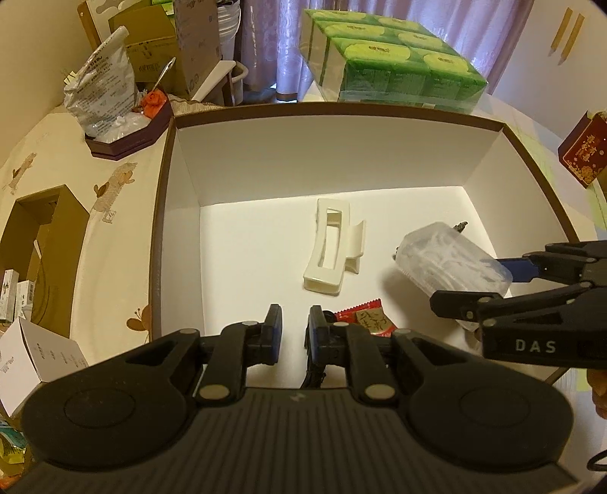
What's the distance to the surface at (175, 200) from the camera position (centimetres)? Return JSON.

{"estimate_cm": 17.9}

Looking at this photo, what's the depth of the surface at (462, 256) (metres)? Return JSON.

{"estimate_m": 0.182}

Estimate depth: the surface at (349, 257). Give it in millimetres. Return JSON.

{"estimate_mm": 238}

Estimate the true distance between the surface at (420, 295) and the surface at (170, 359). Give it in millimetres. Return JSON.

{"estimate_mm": 239}

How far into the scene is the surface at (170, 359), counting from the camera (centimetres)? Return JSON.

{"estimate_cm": 7.3}

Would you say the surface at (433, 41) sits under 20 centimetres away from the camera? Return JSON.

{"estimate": false}

